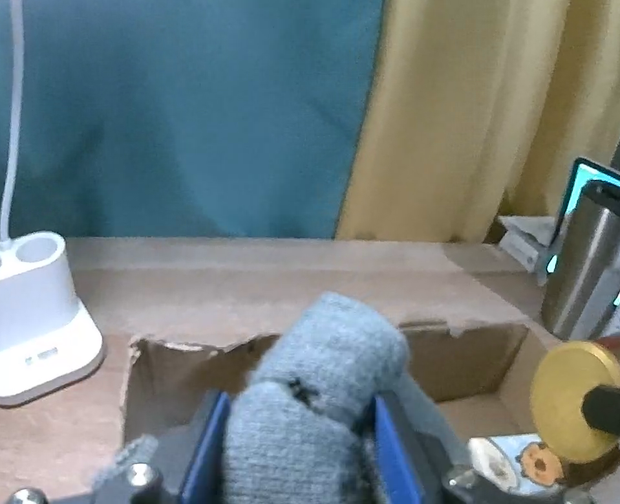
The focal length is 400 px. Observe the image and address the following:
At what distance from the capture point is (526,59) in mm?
408

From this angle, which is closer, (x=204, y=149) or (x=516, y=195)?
(x=204, y=149)

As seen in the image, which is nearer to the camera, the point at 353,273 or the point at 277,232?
the point at 353,273

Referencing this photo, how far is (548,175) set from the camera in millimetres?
514

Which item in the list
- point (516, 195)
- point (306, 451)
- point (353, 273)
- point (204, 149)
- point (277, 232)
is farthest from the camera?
point (516, 195)

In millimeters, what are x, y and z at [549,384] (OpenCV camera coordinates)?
(109, 56, 147)

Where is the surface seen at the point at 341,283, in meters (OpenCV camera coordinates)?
(0.031, 0.032, 0.397)

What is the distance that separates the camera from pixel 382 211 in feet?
1.54

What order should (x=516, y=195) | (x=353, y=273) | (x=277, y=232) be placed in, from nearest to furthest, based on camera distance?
(x=353, y=273) < (x=277, y=232) < (x=516, y=195)

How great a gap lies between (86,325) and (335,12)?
350mm

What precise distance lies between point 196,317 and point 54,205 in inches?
8.71

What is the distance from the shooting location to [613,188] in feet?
1.01

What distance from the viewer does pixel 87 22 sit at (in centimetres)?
27.7

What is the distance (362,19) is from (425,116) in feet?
0.41

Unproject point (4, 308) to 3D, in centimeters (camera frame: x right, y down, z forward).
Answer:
(-20.8, 3.1, 20.9)

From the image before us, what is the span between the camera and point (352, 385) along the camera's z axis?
106mm

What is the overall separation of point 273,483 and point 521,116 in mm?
542

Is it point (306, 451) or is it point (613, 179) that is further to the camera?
point (613, 179)

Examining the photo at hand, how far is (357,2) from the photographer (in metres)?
0.33

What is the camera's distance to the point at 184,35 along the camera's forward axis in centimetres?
31.1

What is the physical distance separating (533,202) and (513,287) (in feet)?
0.63

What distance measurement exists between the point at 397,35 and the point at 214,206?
0.861 feet

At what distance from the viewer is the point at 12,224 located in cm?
36.0
